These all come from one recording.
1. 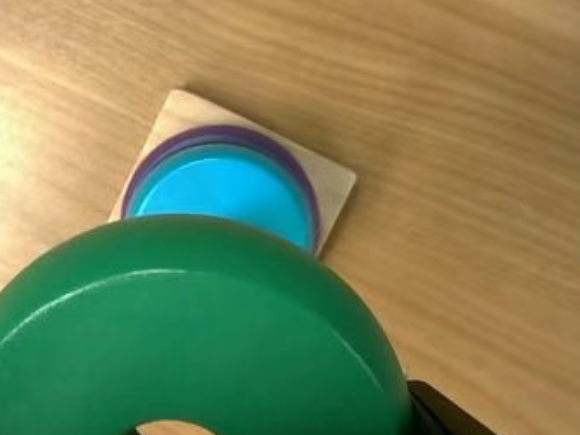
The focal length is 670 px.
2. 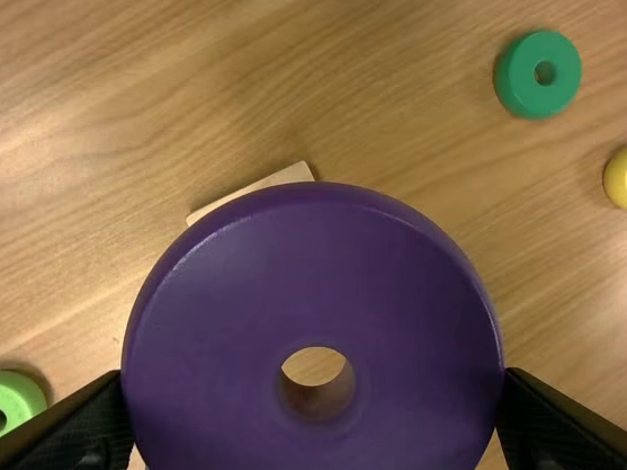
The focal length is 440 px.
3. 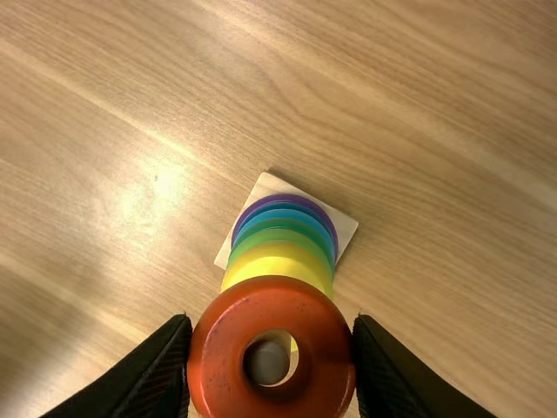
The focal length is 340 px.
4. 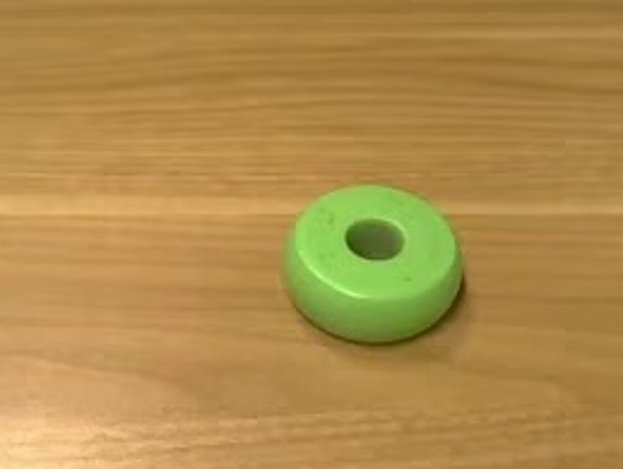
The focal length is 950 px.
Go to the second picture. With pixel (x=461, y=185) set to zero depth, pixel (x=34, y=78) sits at -4.8 cm.
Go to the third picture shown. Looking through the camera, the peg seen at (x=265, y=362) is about 9.1 cm away.
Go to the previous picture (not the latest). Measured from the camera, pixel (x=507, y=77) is 25.4 cm away.
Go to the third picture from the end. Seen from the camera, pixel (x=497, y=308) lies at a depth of 33.0 cm.
